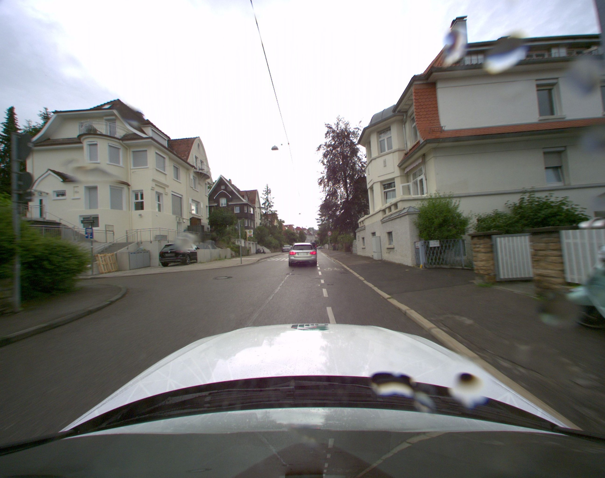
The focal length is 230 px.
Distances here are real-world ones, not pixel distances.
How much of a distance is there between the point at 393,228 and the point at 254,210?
4976cm

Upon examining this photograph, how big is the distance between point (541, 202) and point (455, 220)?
377cm

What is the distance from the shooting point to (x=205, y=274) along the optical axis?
10582mm

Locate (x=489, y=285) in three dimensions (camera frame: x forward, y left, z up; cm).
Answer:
(549, -443, -114)

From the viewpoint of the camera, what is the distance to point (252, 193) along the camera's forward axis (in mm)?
59410

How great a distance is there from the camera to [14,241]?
186 inches

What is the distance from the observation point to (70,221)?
18.0 m

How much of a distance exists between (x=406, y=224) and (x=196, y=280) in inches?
352

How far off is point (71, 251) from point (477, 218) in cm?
1509

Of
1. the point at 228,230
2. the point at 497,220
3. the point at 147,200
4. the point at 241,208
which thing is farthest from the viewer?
the point at 241,208

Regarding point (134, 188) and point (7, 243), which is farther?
point (134, 188)

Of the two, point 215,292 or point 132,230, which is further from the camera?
point 132,230

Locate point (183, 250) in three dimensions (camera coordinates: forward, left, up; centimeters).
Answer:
(1621, 880, -88)

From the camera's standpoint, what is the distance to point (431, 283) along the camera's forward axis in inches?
251

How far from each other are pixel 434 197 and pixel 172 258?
1638 centimetres

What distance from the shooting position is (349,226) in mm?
22942

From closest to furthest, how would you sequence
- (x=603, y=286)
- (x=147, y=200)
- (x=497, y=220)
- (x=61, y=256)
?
(x=603, y=286) < (x=61, y=256) < (x=497, y=220) < (x=147, y=200)

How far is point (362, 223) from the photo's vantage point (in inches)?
737

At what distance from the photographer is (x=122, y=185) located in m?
19.4

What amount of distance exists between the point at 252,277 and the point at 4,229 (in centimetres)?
634

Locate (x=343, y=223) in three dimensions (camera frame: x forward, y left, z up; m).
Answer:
(23.54, -3.87, 1.40)

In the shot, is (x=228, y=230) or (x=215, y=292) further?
(x=228, y=230)

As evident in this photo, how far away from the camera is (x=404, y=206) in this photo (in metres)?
10.5
